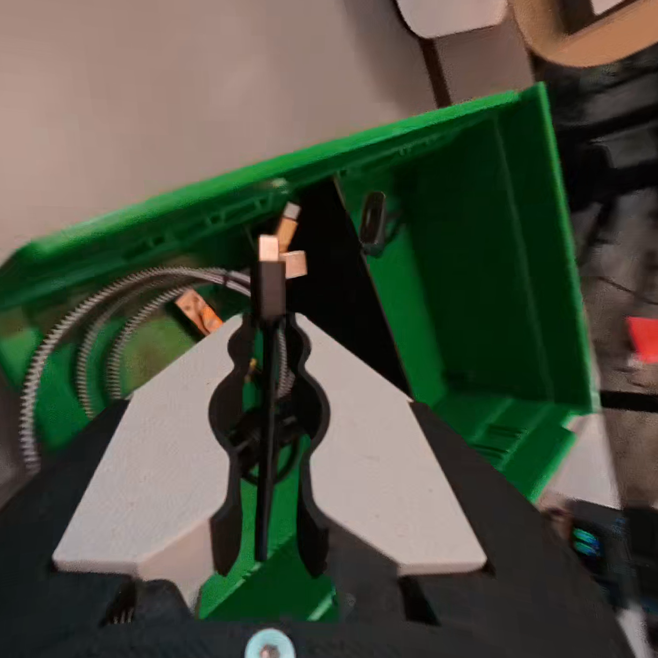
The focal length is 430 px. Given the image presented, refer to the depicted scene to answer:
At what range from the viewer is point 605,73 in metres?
2.560

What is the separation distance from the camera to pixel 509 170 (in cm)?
28.9

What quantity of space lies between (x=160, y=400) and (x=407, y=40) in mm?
364

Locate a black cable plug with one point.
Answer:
(271, 288)

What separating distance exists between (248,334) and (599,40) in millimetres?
289

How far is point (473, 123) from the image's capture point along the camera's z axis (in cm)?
27.1

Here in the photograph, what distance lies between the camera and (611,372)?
283.9cm

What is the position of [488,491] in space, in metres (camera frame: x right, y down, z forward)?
(0.026, 0.029, 0.077)

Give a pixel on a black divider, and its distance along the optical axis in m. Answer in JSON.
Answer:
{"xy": [346, 288], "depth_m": 0.215}

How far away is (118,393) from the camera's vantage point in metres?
0.188

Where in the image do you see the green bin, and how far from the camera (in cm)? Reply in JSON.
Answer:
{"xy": [451, 288], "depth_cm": 34.3}

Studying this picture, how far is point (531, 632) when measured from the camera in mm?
57

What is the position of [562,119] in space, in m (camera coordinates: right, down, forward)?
(1.034, -0.939, 2.235)

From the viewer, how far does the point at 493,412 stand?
0.335 m

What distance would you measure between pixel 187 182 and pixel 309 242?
0.074 metres

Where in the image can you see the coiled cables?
(90,331)

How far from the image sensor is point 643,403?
82.42 inches
